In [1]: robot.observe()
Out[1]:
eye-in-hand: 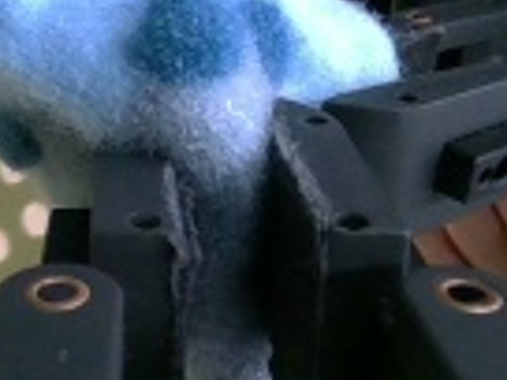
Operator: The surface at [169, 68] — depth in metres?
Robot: 0.092
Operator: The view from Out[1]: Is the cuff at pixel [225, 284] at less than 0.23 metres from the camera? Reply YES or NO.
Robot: YES
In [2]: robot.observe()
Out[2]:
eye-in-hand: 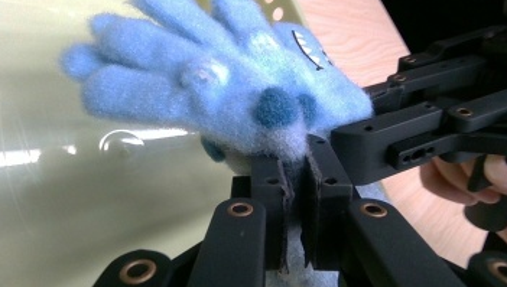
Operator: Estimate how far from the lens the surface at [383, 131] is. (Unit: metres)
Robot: 0.096
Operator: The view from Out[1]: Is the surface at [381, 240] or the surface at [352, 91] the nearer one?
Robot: surface at [381, 240]
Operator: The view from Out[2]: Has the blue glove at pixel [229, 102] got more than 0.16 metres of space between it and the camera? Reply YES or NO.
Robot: NO
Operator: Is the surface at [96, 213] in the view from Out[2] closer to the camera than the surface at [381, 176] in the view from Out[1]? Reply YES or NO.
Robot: NO
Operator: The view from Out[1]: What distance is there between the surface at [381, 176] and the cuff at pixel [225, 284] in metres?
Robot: 0.031
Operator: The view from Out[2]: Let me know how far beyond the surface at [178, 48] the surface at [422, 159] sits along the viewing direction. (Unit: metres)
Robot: 0.021
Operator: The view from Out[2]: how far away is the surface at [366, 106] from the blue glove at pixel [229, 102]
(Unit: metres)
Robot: 0.051
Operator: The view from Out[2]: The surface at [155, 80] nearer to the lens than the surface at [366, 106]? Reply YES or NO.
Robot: YES
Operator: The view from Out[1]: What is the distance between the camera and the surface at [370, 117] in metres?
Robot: 0.108
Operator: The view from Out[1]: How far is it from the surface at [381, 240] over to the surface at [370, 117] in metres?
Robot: 0.037
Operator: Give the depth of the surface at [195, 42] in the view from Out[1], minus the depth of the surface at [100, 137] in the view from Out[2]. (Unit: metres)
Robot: -0.083
